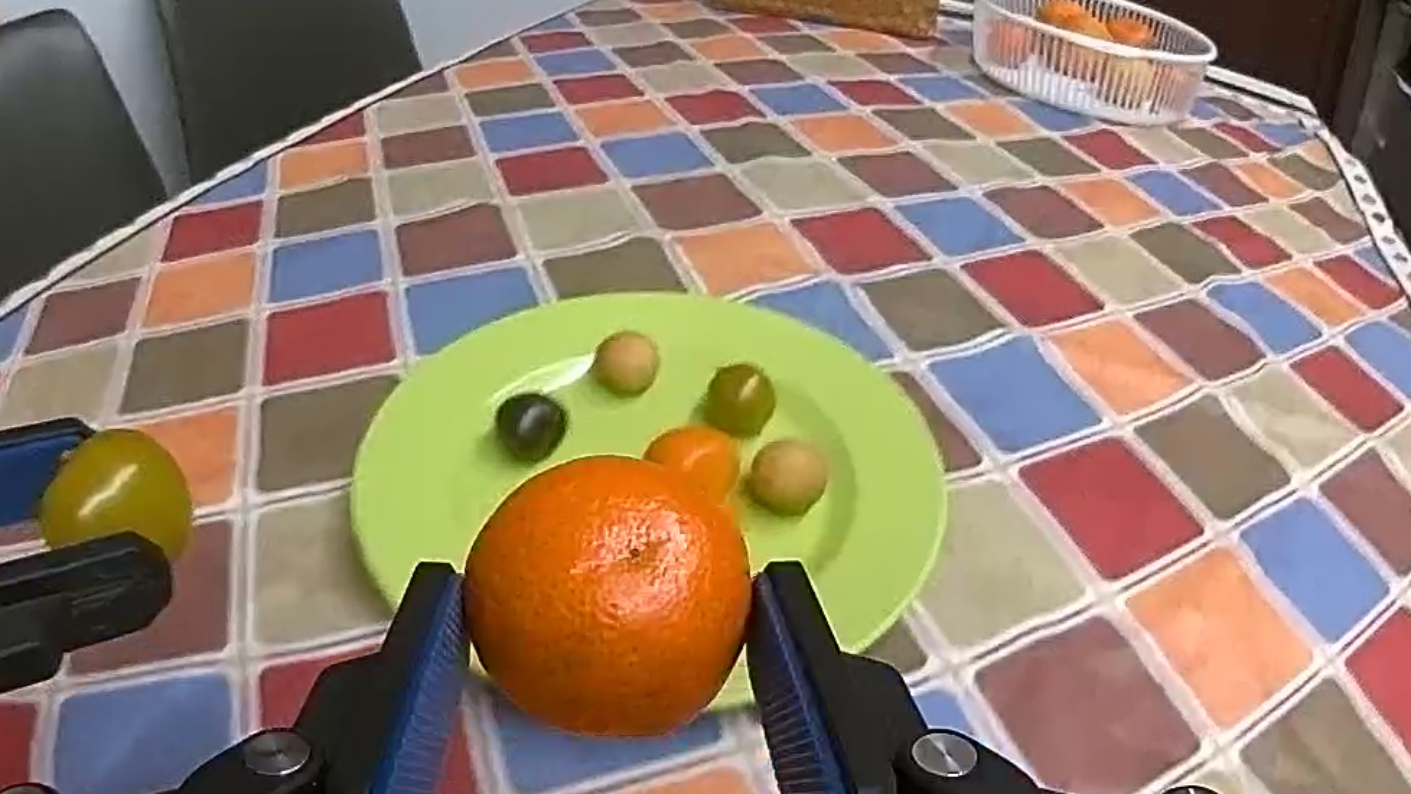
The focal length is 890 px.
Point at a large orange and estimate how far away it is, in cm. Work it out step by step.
Position in the image: (611, 594)
Edge pixels: (468, 596), (749, 596)
Size in pixels = 749 - 468 = 281 px
Real size ~ 3.7 cm
Distance = focal length * real size / size in pixels = 890 * 3.7 / 281 = 11.7 cm
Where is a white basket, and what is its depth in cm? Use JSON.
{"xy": [1087, 57], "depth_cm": 69.3}
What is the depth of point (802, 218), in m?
0.527
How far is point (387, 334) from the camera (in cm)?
43.3
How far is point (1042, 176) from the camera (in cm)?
58.8
